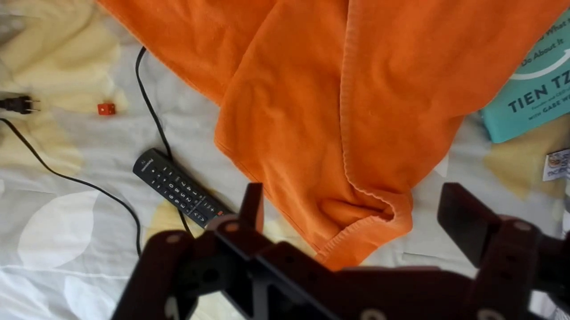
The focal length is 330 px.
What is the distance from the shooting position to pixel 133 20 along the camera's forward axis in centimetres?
39.2

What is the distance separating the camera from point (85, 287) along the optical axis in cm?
56.1

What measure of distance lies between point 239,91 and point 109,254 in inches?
14.19

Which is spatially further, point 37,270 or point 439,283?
point 37,270

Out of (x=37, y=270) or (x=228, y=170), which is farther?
(x=37, y=270)

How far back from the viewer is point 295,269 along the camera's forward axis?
8.7 cm

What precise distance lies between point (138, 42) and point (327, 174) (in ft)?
0.98

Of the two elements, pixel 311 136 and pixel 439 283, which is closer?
pixel 439 283

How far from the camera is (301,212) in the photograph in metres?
0.47

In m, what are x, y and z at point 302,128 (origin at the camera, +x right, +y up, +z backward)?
(0.019, 0.042, -0.417)

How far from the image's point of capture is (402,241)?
1.626ft

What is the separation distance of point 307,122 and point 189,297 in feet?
1.06

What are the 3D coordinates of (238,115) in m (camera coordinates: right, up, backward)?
(-0.061, 0.057, -0.408)

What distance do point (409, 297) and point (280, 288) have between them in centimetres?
3.4

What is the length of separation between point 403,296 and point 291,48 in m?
0.35

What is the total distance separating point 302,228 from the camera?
1.584 ft

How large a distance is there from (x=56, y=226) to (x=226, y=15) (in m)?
0.43

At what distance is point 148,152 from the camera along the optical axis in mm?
459

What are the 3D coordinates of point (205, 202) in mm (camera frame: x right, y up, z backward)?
(-121, -60, -478)

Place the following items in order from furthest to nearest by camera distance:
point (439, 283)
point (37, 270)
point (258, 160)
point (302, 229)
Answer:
point (37, 270) → point (302, 229) → point (258, 160) → point (439, 283)

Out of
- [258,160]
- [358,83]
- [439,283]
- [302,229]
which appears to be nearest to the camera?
[439,283]

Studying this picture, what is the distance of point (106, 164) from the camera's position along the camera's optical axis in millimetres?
478

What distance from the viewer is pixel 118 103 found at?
1.468ft
